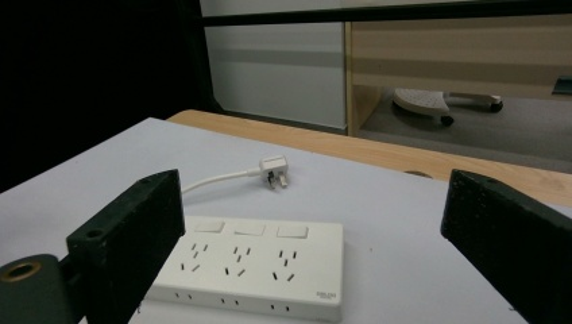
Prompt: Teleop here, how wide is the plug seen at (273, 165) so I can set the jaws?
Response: 33 mm

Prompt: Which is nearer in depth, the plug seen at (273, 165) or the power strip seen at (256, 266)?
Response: I'd say the power strip.

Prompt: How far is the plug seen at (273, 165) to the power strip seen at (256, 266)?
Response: approx 147 mm

